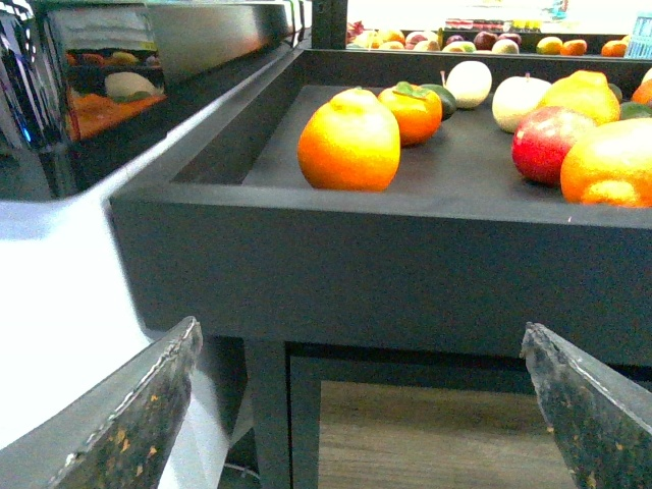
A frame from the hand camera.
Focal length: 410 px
Operator: Let me know whether the spot at (120, 428) is farther from the camera than 3.4cm.
Options: Yes | No
Robot: Yes
Operator: Which one is more in the foreground, the spot at (449, 264) or the spot at (473, 109)?
Options: the spot at (449, 264) | the spot at (473, 109)
Robot: the spot at (449, 264)
Operator: Give me the depth of the spot at (306, 55).
Options: 163.3cm | 35.4cm | 76.0cm
Robot: 76.0cm
